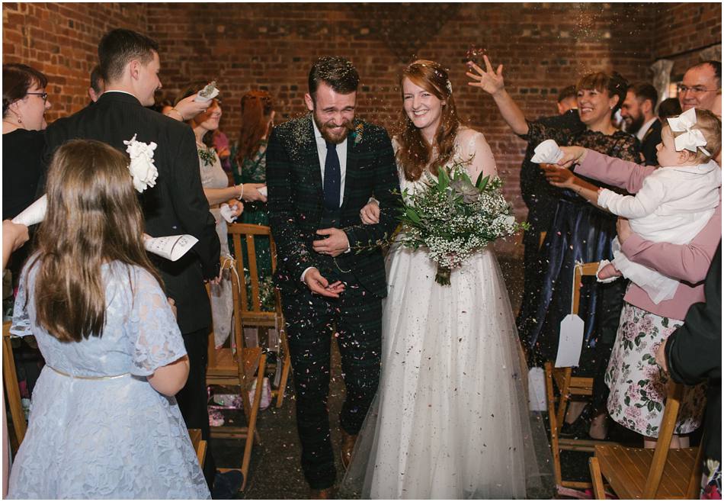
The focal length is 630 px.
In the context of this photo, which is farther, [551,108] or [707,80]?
[551,108]

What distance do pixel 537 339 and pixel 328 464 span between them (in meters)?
1.44

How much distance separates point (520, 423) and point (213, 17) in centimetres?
629

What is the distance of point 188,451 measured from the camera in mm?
1905

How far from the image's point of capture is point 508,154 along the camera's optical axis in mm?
8031

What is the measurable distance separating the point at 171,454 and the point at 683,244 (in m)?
1.93

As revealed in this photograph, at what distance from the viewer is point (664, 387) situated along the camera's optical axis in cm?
251

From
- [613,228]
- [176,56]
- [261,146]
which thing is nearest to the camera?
[613,228]

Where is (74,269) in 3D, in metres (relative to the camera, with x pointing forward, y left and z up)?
(1.60, 0.73, -0.05)

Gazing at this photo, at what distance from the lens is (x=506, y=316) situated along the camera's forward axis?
2.79m

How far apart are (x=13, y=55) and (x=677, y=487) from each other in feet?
17.4

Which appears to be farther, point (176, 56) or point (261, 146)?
point (176, 56)

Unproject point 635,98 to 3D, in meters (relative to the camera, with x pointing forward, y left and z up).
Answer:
(5.32, -2.32, 1.30)

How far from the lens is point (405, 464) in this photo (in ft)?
8.66

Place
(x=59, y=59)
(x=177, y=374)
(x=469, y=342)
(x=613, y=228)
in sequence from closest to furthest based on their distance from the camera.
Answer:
(x=177, y=374)
(x=469, y=342)
(x=613, y=228)
(x=59, y=59)

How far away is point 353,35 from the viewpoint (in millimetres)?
7566

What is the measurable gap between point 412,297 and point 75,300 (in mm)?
1472

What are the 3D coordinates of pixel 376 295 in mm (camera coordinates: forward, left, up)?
(2730, -65, -194)

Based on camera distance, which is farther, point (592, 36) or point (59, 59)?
point (592, 36)

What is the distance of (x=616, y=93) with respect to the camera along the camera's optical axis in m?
3.47

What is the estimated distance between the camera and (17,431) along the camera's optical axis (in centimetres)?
212

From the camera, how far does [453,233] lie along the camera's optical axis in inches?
98.7

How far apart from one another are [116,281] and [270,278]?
8.55 feet
